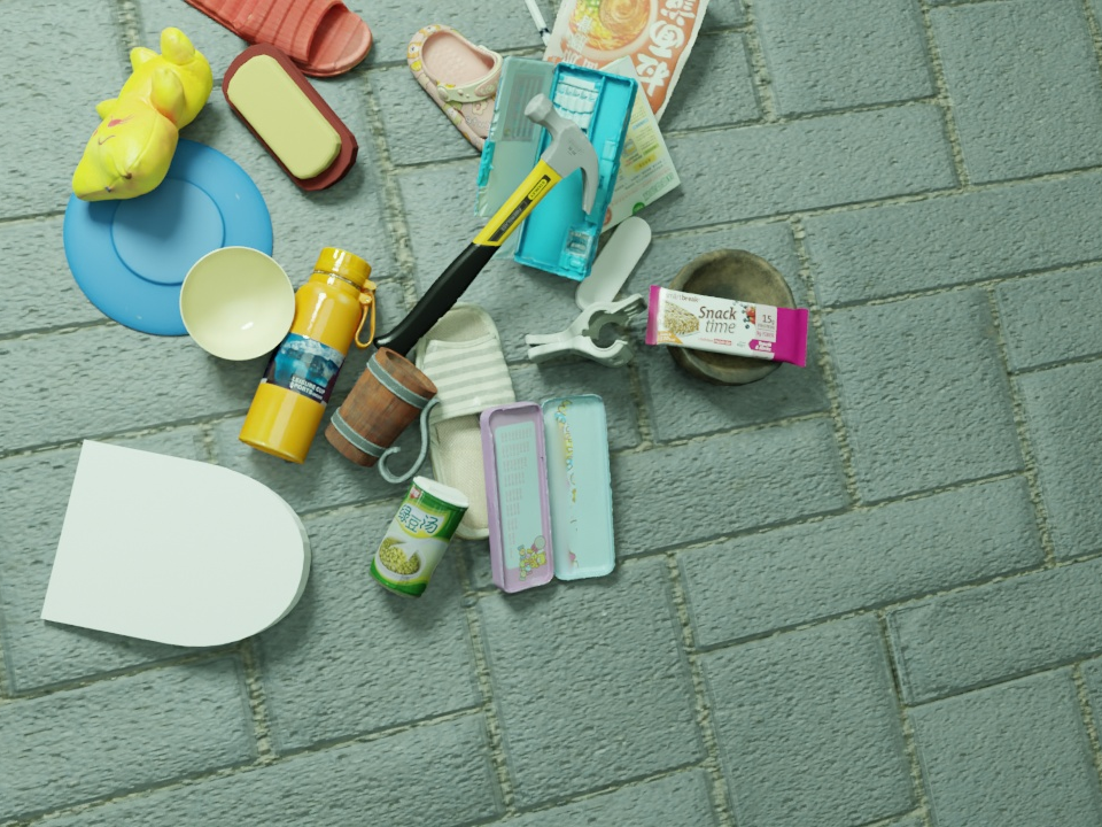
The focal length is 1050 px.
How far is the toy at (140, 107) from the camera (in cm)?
112.5
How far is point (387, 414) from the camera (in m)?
1.10
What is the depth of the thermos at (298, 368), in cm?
115.7
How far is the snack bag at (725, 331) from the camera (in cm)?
120.9
